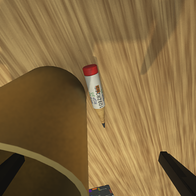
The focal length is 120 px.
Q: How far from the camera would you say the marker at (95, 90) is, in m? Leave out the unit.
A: 0.129
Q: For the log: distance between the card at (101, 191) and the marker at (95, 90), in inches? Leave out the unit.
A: 9.7
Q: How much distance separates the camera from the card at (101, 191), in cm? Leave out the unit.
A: 25.2
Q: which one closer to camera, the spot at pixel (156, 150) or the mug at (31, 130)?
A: mug at (31, 130)
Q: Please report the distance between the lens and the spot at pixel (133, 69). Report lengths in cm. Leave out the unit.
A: 14.0
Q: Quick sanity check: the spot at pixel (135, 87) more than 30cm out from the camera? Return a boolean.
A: false
